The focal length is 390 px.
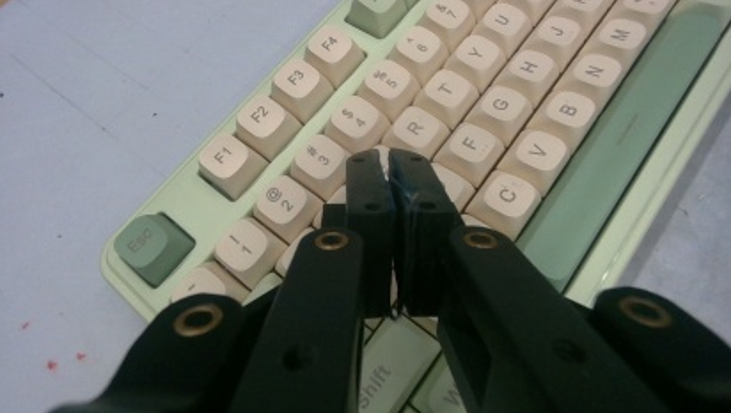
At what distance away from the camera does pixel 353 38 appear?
154 millimetres

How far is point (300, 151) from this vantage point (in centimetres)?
12.9

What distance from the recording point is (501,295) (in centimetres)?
6.3

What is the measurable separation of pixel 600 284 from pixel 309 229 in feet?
0.29

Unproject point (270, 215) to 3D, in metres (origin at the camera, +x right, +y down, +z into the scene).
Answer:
(-0.030, 0.003, 0.122)

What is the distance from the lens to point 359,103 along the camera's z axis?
5.25 inches

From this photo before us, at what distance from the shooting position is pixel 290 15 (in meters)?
0.21

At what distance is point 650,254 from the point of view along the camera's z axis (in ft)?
0.43

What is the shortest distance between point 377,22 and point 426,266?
0.11 meters

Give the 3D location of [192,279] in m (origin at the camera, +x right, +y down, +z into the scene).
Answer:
(-0.053, 0.022, 0.116)

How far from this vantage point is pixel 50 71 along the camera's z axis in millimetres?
221

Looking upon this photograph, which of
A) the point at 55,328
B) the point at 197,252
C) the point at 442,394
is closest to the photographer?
the point at 442,394

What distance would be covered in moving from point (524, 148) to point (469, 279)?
7.1 centimetres

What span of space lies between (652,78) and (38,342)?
0.25m

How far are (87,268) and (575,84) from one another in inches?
8.14

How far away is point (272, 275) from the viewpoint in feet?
0.39

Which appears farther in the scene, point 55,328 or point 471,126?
point 55,328

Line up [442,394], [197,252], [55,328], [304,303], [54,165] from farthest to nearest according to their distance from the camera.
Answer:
[54,165] > [55,328] > [197,252] > [442,394] > [304,303]

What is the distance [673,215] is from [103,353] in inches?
8.62

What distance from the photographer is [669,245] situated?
0.13 metres

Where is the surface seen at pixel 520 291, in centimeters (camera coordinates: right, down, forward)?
(2.6, 1.4, 6.3)

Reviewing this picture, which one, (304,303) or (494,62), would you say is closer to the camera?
(304,303)

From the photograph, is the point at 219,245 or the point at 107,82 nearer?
the point at 219,245
